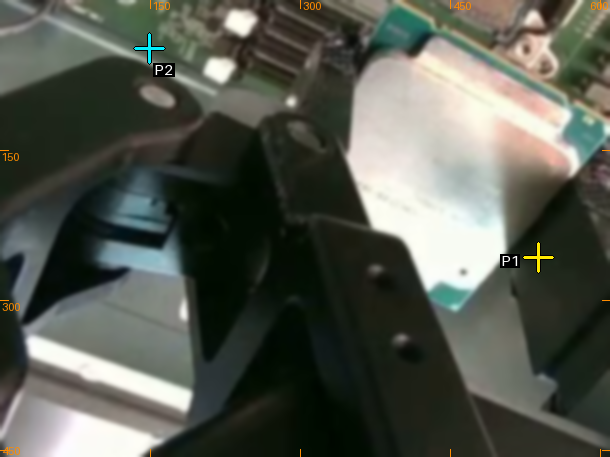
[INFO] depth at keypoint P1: 15 cm
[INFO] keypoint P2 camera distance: 31 cm
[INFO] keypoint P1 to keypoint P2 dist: 20 cm
